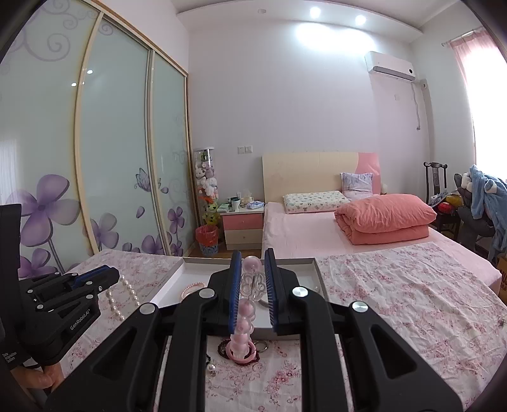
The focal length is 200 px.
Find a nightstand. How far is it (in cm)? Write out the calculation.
Pixel: (243, 225)
Edges: (241, 207), (243, 249)
Size in pixels = √((243 − 241)² + (249 − 207)²) = 42 px
Real size ≈ 47.0 cm
Distance = focal length × real size / size in pixels = 200 × 47.0 / 42 = 223.8 cm
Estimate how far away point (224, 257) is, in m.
2.036
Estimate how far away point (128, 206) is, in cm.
123.6
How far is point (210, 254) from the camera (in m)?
2.094
